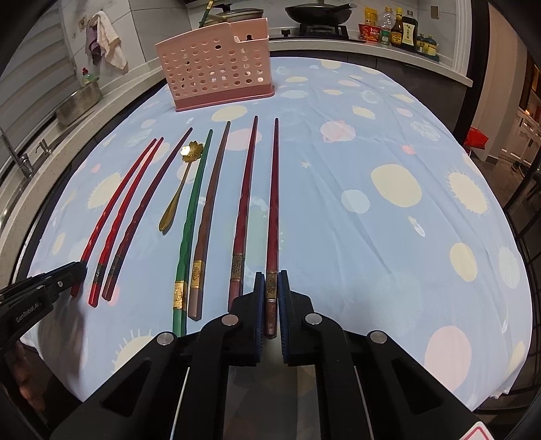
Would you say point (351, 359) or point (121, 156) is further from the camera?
point (121, 156)

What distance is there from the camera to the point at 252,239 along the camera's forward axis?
146 millimetres

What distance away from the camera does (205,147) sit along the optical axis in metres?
0.22

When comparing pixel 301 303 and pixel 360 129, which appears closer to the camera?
pixel 301 303

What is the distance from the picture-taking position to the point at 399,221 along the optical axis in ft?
0.47

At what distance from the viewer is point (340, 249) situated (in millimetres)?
134

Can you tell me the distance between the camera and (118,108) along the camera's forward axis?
38.9cm

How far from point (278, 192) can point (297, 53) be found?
2.428 ft

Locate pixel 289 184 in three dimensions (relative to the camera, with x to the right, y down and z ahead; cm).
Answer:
(1.5, -3.6, 17.3)

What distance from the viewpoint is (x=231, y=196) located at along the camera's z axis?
172 millimetres

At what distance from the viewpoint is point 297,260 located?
0.13m

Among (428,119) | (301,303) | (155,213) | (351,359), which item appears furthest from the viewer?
(428,119)

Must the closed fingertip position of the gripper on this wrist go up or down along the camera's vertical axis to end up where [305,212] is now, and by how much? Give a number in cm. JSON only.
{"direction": "up", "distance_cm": 4.8}

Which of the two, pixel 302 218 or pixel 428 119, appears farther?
pixel 428 119

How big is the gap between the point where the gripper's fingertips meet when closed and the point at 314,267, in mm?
28

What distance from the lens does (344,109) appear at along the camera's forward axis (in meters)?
0.25

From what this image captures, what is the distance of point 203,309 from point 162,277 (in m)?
0.04

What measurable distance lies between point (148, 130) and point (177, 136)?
96 mm

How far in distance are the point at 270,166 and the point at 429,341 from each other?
0.19 m

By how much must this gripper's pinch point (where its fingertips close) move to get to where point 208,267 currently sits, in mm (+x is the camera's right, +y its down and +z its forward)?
(-44, -10, 7)

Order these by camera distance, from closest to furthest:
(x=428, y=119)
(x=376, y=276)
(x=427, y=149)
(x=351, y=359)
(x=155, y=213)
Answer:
(x=351, y=359) < (x=376, y=276) < (x=155, y=213) < (x=427, y=149) < (x=428, y=119)

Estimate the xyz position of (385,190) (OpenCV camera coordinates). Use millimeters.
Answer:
(98, -32, 160)

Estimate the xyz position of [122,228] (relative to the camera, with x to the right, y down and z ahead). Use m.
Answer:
(-0.146, 0.001, 0.167)

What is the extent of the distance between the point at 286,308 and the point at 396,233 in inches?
4.14

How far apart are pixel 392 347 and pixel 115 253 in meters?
0.21

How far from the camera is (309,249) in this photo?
137 millimetres

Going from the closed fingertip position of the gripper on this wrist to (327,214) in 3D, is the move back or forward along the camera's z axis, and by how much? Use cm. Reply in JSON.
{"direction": "forward", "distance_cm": 2.3}
